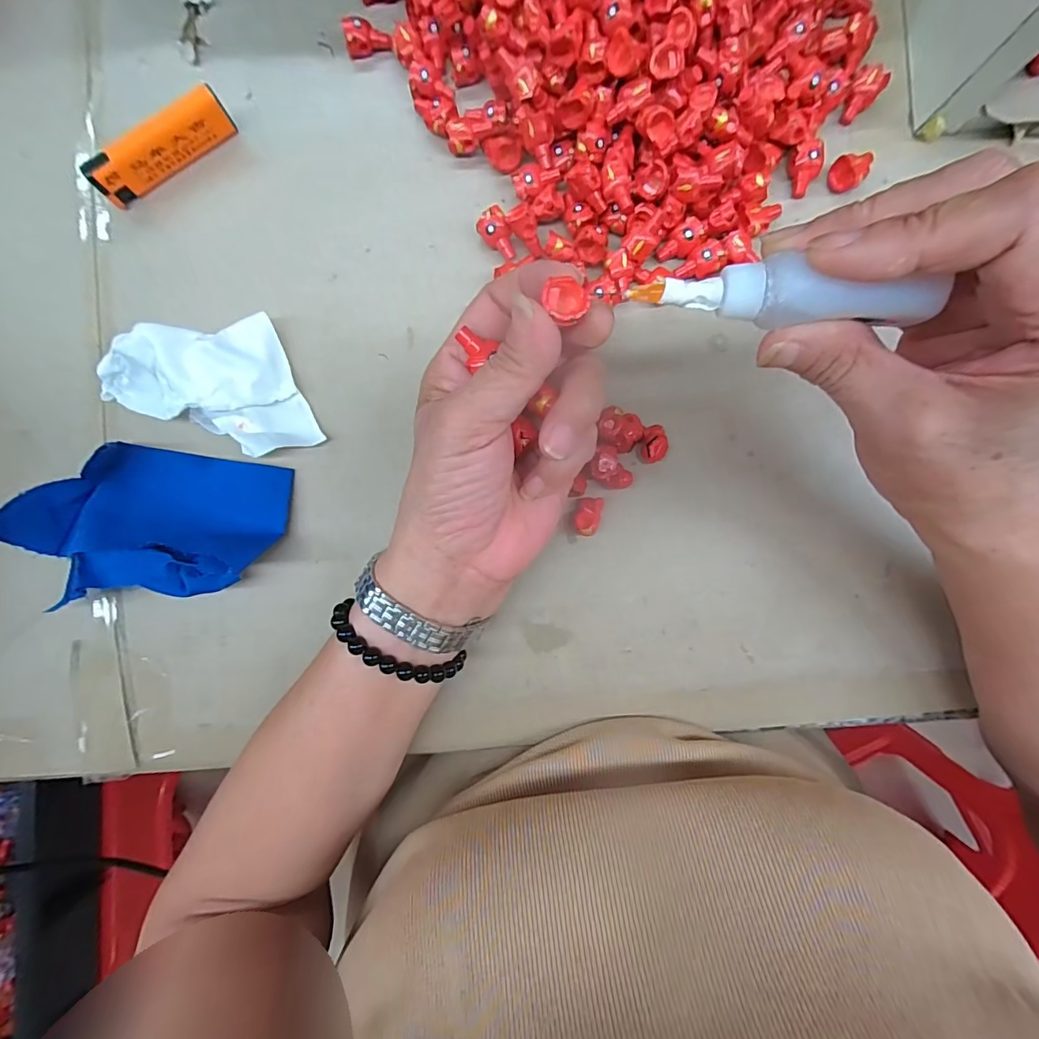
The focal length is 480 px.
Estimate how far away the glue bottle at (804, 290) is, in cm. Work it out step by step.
Opposite edges: (625, 296), (953, 281)
True size ≈ 10.3 cm
Size in the image = √((953 - 625)² + (296 - 281)²) = 328 px
Depth = focal length · true size / size in the image = 480 · 10.3 / 328 = 15.1 cm
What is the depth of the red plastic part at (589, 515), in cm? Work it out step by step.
Opposite edges: (587, 497), (587, 537)
True size ≈ 2.1 cm
Size in the image = 537 - 497 = 40 px
Depth = focal length · true size / size in the image = 480 · 2.1 / 40 = 25.2 cm
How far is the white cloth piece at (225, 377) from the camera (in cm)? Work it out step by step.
Opposite edges: (101, 398), (294, 380)
True size ≈ 10.2 cm
Size in the image = √((294 - 101)² + (398 - 380)²) = 194 px
Depth = focal length · true size / size in the image = 480 · 10.2 / 194 = 25.2 cm
